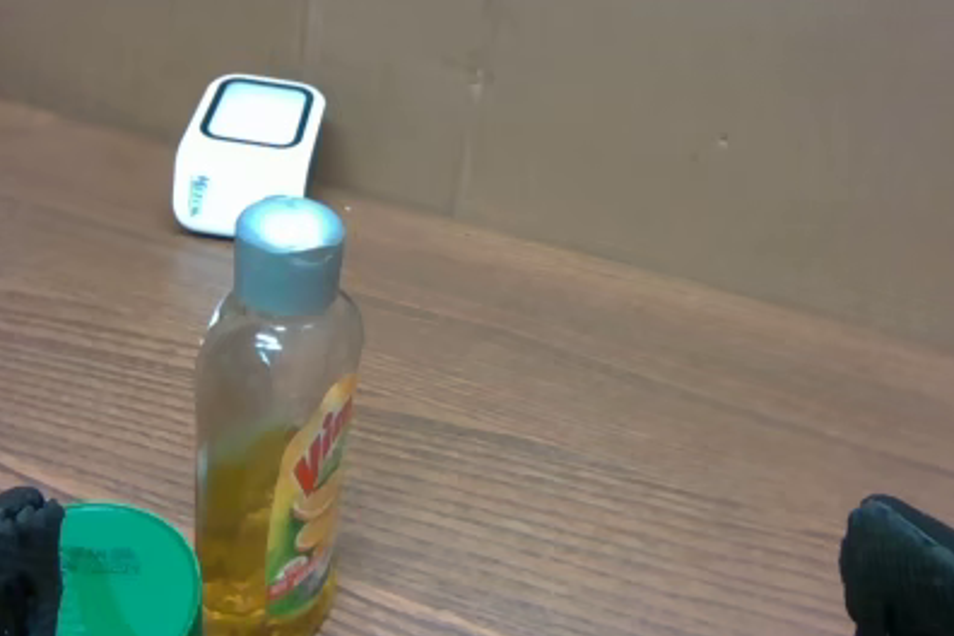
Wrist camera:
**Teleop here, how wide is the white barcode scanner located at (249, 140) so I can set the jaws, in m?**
0.090 metres

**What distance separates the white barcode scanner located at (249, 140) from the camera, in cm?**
55.2 centimetres

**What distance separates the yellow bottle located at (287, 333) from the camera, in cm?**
22.3 centimetres

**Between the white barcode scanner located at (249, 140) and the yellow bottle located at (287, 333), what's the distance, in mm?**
359 millimetres

